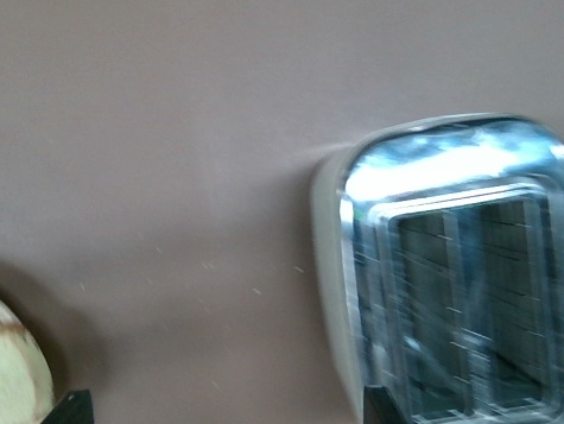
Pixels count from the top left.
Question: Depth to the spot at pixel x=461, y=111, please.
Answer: Around 47.0 cm.

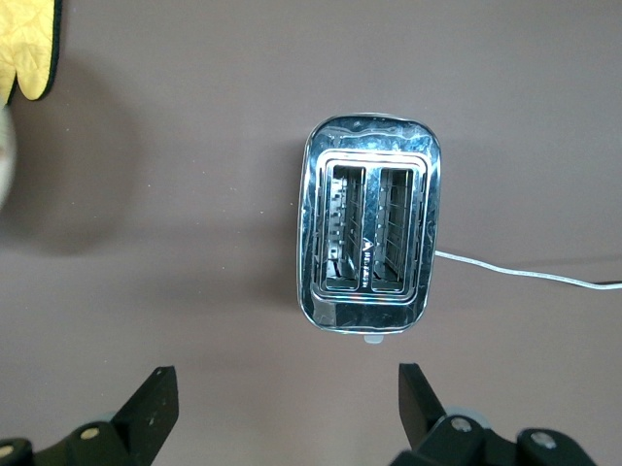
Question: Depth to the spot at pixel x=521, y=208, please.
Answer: Around 59.2 cm.

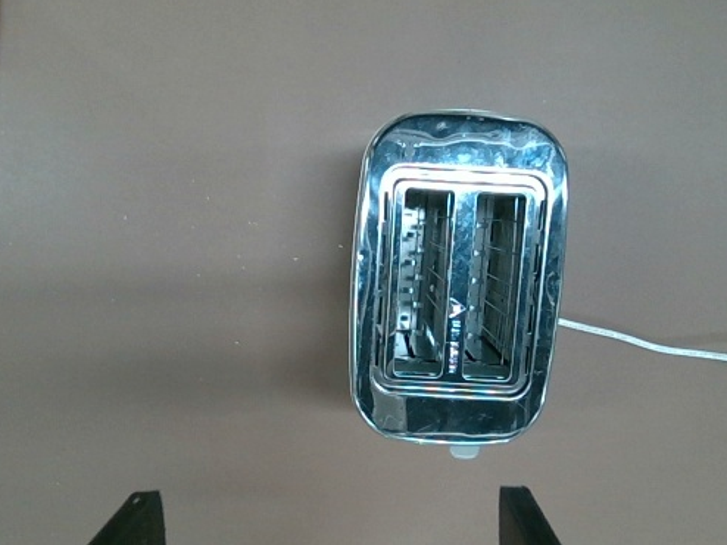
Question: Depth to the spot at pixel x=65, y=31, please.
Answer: Around 57.3 cm.

